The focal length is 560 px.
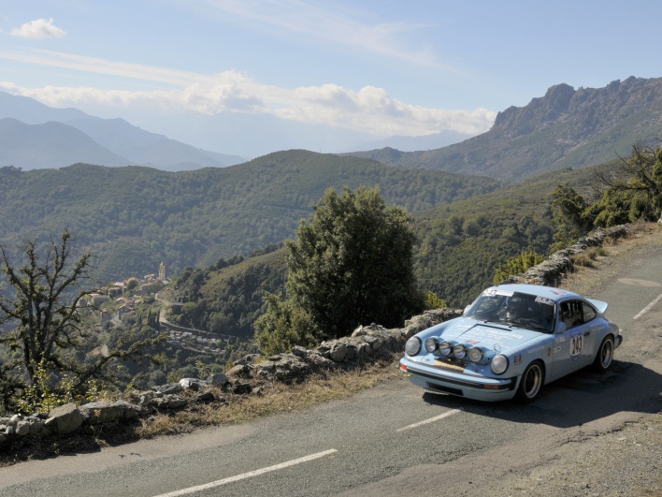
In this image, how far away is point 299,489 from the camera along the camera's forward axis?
5823 mm

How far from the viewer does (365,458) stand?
6.62 metres

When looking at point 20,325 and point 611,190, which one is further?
point 611,190

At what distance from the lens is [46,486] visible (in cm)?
584

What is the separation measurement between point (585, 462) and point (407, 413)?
2.49 meters

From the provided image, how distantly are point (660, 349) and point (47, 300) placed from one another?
77.3ft

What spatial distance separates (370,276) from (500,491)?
73.1 feet

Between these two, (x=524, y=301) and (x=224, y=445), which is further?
(x=524, y=301)

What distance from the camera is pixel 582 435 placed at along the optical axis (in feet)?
24.2

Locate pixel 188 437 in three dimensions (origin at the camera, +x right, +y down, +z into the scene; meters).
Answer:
(-1.87, 2.48, 7.35)

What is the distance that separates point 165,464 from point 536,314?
6099 millimetres

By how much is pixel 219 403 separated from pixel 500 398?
4146 mm

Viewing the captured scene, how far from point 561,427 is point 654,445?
111cm

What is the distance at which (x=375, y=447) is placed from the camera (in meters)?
6.92

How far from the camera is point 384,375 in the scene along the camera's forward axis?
395 inches

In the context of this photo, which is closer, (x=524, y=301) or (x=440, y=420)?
(x=440, y=420)

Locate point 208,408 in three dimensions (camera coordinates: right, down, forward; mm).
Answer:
(-1784, 2341, 8191)

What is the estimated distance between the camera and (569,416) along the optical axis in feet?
26.2

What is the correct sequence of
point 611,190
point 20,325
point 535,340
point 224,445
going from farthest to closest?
point 611,190 → point 20,325 → point 535,340 → point 224,445

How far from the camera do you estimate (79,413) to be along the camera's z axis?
23.3ft

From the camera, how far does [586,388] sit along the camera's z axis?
363 inches

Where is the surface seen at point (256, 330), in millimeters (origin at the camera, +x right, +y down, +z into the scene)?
(-4932, 5470, 37129)

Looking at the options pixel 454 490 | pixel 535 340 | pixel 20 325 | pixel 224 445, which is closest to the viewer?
pixel 454 490
